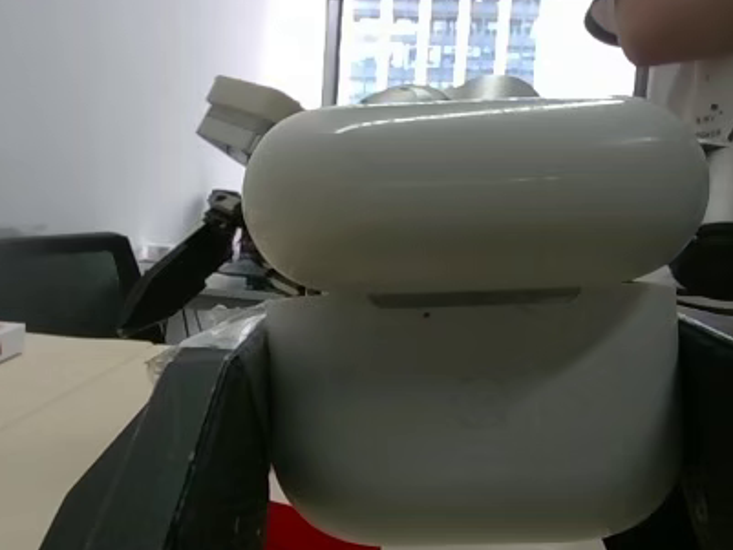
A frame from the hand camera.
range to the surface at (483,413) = 85 mm.
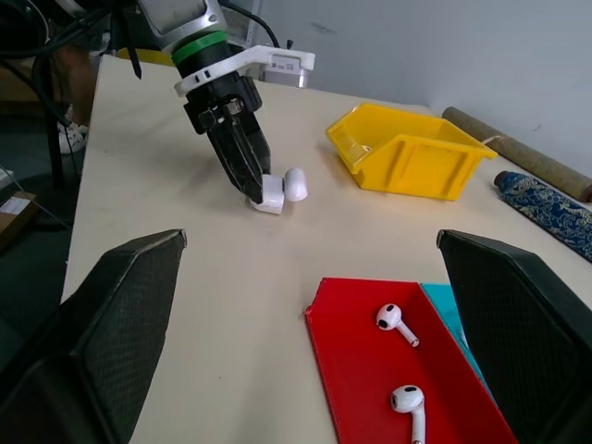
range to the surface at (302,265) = 305 mm.
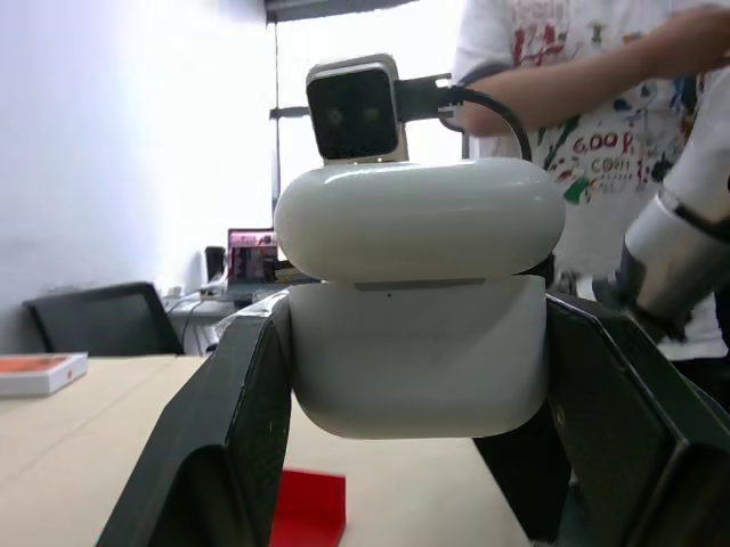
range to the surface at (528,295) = 84 mm.
